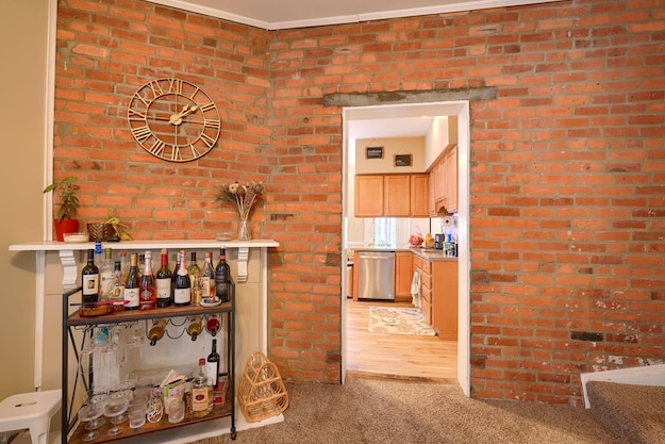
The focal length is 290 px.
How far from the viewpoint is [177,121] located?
201cm

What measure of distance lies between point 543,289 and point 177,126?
8.93 ft

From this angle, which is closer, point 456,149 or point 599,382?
point 599,382

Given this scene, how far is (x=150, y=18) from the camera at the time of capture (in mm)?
1987

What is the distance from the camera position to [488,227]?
200cm

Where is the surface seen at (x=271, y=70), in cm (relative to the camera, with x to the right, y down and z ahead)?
(-47, -117, 226)

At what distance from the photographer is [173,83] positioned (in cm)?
202

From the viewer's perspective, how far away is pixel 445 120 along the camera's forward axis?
3614 mm

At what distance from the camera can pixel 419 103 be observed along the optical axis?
6.90ft

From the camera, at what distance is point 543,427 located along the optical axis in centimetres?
170

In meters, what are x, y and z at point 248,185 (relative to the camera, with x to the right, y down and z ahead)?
(-0.60, -0.26, 2.06)

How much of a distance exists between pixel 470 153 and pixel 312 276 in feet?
4.69

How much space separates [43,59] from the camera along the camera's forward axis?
178 centimetres

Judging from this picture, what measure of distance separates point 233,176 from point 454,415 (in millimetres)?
2186

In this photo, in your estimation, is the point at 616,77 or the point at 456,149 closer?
the point at 616,77

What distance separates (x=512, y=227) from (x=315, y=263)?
1.39 metres

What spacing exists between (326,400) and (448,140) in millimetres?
2982

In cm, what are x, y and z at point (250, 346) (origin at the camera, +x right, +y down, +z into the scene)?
(-60, 91, 211)

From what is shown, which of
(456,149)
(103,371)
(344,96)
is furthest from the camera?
(456,149)

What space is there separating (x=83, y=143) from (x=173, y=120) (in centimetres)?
56

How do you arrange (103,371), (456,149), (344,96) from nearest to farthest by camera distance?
(103,371) < (344,96) < (456,149)

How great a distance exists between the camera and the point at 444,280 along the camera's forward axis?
3383 millimetres

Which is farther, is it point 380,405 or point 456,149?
point 456,149
